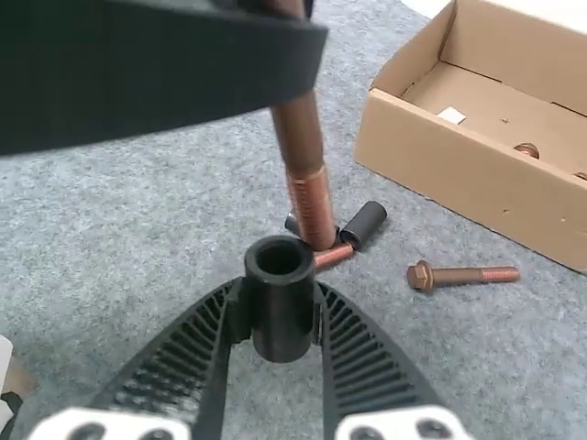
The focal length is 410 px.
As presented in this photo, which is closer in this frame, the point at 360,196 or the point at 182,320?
the point at 182,320

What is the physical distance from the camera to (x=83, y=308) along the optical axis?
0.809 ft

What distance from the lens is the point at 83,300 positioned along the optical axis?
25.0 centimetres

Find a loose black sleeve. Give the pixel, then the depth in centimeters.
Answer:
(365, 223), 27.9 centimeters

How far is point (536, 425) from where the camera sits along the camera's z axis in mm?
227

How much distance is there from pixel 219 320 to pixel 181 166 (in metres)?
0.232

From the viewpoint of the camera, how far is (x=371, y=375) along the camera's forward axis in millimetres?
90

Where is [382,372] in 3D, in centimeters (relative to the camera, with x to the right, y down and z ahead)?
(1.8, 3.3, 9.0)

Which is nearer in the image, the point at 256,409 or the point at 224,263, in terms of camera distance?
the point at 256,409

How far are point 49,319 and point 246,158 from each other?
0.172 metres

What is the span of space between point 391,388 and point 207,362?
0.040 meters

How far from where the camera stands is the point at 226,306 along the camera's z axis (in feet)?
0.368

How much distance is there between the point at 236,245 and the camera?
0.281 metres

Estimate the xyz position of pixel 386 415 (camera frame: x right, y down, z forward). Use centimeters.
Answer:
(1.5, 3.6, 7.6)

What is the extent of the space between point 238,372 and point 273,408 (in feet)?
0.090

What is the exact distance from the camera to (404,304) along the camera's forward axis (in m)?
0.264

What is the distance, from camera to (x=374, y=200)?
0.313 meters

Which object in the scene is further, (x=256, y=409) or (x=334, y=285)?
(x=334, y=285)
